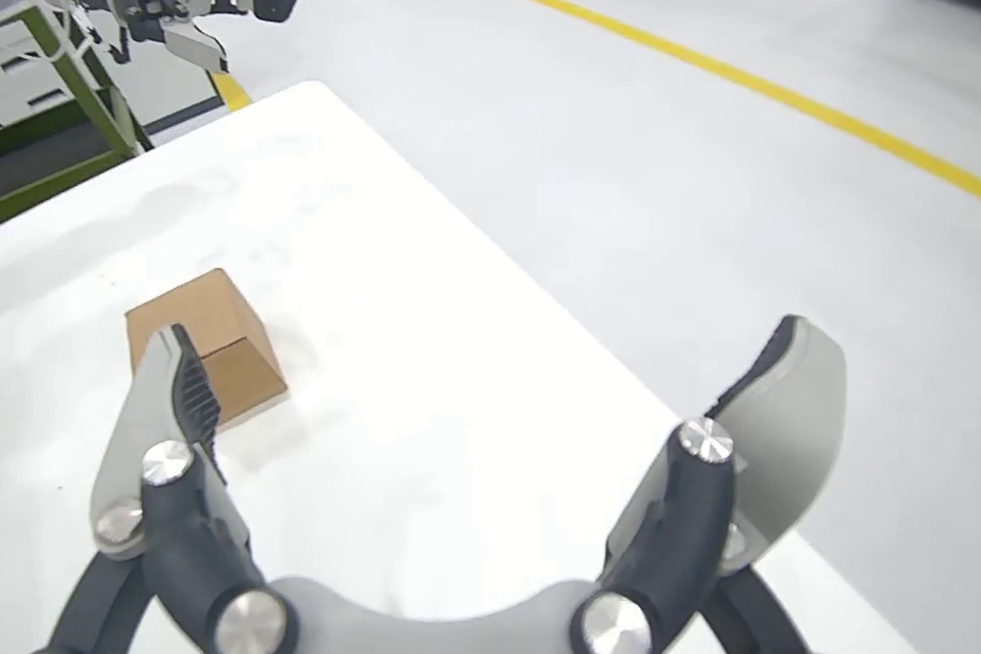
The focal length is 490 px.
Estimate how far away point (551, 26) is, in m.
2.031
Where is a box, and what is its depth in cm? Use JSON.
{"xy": [230, 338], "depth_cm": 34.9}
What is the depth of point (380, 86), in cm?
181.3
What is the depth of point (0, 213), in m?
0.815
